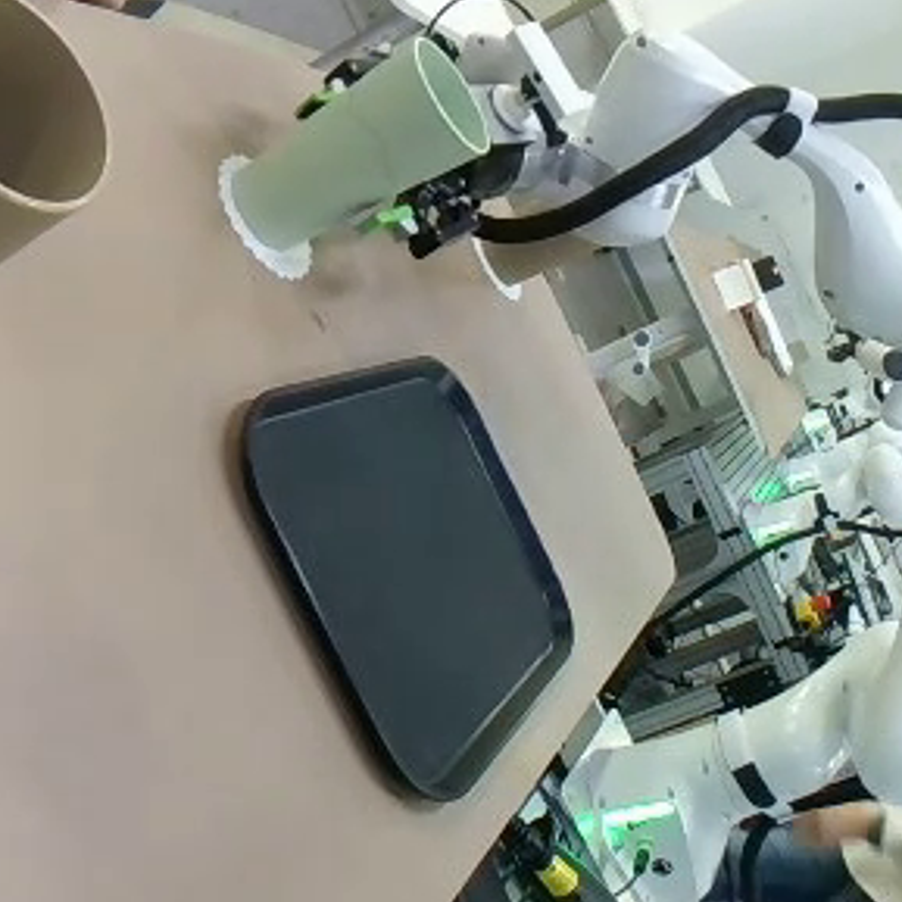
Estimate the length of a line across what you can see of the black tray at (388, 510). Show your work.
True size ≈ 26.5 cm
Edge pixels: (325, 378), (501, 744)
Apparent size = √((501 − 325)² + (744 − 378)²) = 406 px
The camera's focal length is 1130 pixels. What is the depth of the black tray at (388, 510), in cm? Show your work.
Depth = focal length × true size / apparent size = 1130 × 26.5 / 406 = 73.8 cm
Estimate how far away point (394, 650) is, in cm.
67.4
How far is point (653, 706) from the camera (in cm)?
292.2
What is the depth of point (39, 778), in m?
0.40
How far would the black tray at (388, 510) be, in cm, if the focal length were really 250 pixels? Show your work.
Depth = focal length × true size / apparent size = 250 × 26.5 / 406 = 16.3 cm
